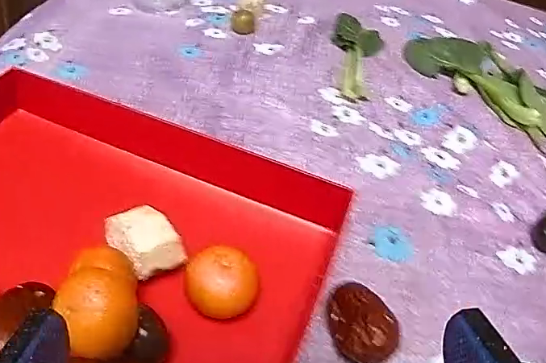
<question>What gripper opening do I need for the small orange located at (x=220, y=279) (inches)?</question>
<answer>1.3</answer>
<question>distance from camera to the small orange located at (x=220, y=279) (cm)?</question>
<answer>21.5</answer>
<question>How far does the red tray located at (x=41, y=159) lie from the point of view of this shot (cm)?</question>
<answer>28.5</answer>
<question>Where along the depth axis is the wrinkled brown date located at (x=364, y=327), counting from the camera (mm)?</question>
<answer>208</answer>
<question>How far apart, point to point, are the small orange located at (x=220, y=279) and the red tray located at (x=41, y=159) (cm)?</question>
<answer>14.7</answer>
